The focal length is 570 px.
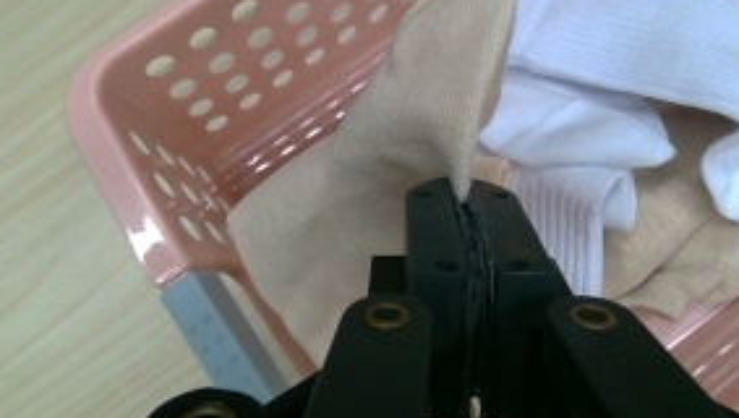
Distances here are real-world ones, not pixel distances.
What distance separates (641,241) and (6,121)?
0.259m

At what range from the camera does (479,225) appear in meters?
0.097

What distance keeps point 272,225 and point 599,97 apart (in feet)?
0.395

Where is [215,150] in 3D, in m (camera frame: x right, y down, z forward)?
(-0.060, -0.023, 0.226)

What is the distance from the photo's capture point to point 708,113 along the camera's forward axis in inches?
7.68

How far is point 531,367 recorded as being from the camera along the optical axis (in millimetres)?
81

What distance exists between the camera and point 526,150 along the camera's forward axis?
0.186 metres

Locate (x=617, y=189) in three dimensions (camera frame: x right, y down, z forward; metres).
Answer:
(0.080, -0.006, 0.177)

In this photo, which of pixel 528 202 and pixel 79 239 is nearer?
pixel 528 202

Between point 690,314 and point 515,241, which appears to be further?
point 690,314

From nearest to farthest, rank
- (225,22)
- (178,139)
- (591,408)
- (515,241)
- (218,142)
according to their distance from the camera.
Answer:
(591,408)
(515,241)
(225,22)
(178,139)
(218,142)

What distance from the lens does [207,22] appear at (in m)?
0.166

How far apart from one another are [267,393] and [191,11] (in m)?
0.105

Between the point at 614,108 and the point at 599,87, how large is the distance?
0.011 m

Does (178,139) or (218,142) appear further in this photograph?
(218,142)

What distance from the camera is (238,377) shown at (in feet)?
0.455

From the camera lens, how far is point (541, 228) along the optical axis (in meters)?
0.190

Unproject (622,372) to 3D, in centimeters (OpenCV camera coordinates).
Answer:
(2.8, 1.8, 6.1)

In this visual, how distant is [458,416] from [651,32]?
0.162 metres

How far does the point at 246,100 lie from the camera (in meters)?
0.214

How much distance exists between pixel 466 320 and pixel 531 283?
0.037ft

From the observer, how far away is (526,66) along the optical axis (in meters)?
0.203

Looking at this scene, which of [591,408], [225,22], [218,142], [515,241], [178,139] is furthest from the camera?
[218,142]
